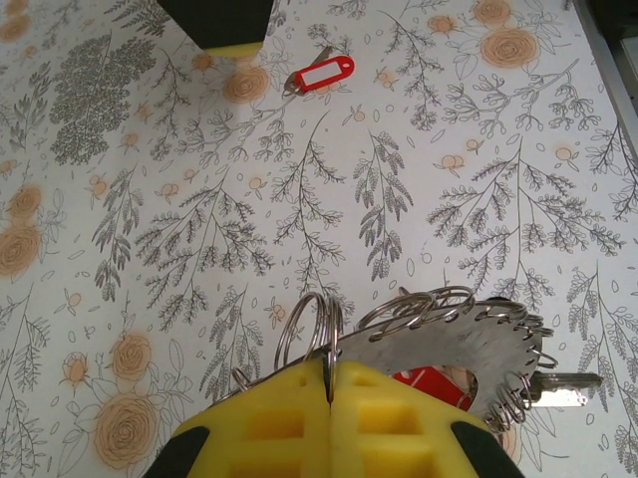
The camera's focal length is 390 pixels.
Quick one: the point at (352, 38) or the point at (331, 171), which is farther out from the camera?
the point at (352, 38)
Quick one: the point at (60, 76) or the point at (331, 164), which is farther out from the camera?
the point at (60, 76)
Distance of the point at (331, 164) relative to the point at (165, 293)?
approx. 14.1 cm
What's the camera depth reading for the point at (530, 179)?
approx. 23.8 cm
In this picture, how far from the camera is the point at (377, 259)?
approx. 23.7 cm
